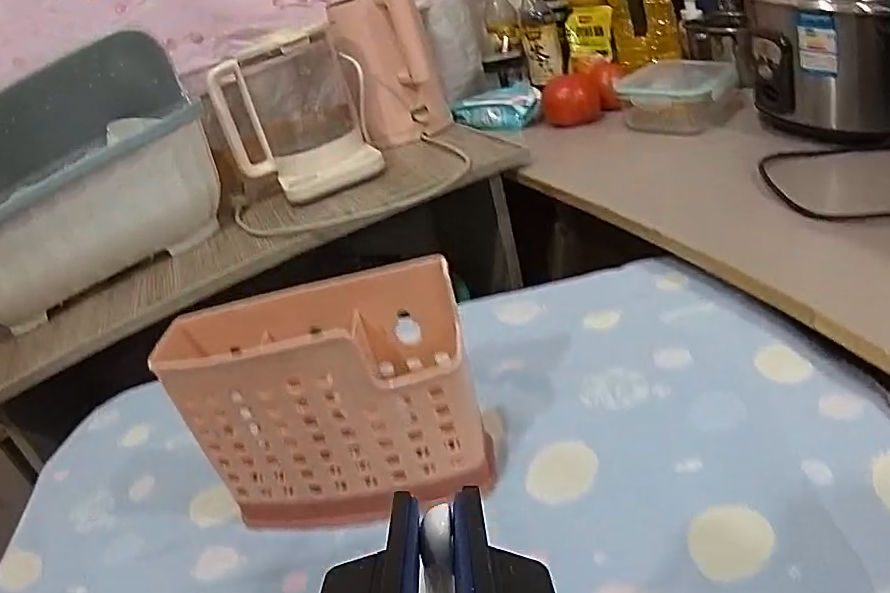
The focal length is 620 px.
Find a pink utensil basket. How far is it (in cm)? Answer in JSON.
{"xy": [325, 396], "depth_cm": 35.2}
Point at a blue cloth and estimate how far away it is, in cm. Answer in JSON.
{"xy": [720, 491], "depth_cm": 35.0}
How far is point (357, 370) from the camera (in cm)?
34.1
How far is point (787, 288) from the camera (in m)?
0.44
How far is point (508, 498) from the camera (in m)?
0.40
